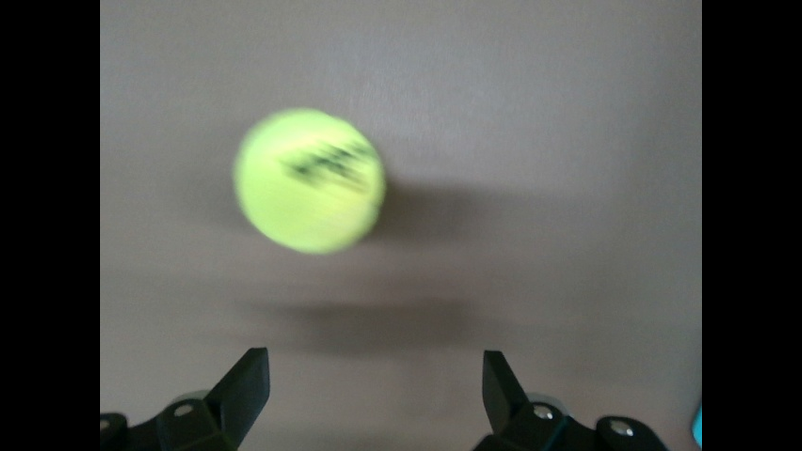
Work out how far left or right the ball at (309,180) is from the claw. 3.2 centimetres left
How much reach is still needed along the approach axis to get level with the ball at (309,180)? 1.4 centimetres
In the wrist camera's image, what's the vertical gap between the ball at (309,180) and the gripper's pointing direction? 8.0 centimetres up
